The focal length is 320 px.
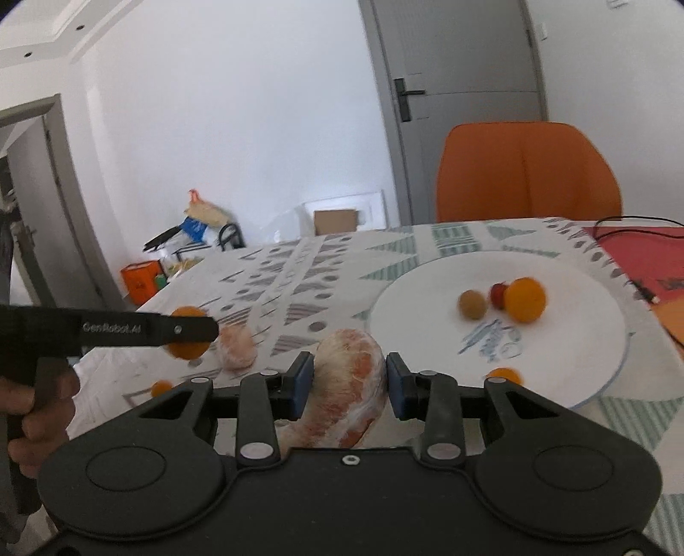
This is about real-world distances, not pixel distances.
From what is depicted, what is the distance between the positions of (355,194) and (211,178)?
935mm

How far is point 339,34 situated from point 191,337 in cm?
173.4

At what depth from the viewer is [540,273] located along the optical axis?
0.27 metres

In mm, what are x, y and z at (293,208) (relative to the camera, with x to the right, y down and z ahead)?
(-316, -406, 1688)

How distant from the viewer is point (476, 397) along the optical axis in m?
0.09

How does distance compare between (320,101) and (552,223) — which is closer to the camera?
(552,223)

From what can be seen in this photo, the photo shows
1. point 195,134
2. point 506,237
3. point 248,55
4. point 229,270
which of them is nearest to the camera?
point 506,237

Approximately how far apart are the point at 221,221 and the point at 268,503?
1976mm

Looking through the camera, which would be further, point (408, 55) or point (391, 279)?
point (408, 55)

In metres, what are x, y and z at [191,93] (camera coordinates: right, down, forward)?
(-1.000, -1.187, 1.559)

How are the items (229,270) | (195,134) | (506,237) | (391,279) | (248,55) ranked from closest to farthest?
(391,279) < (506,237) < (229,270) < (248,55) < (195,134)

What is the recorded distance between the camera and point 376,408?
0.383ft

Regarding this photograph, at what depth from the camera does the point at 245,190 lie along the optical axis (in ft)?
6.00

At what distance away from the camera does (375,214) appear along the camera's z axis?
5.674ft

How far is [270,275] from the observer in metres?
0.46

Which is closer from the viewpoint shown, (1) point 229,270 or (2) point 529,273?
(2) point 529,273

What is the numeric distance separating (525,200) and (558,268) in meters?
0.51

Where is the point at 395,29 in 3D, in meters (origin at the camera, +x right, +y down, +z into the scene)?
(0.221, -1.289, 1.231)

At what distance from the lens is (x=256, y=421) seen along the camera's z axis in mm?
68

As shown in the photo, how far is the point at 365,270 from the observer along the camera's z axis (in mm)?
402

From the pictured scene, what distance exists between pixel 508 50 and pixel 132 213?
2.77 meters

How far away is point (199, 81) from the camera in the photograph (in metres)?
1.51

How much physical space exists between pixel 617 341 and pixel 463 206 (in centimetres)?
53.6
